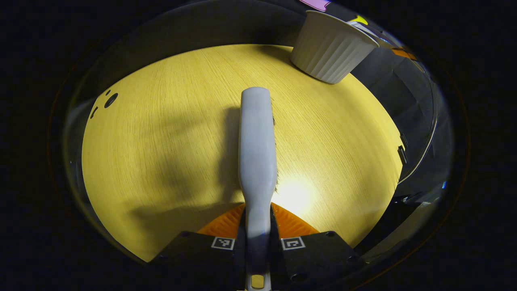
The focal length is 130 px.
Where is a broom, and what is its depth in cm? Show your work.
Location: (257, 141)
Endpoints: (241, 188), (274, 188)
Size in the image = 274 − 241 = 33 px
Physical size ≈ 3.0 cm
Depth = focal length × physical size ÷ size in the image = 130 × 3.0 ÷ 33 = 11.8 cm
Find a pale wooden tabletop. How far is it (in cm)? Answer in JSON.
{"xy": [169, 133], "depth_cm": 15.8}
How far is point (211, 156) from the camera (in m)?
0.163
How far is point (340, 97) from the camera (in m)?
0.287
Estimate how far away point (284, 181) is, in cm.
17.0
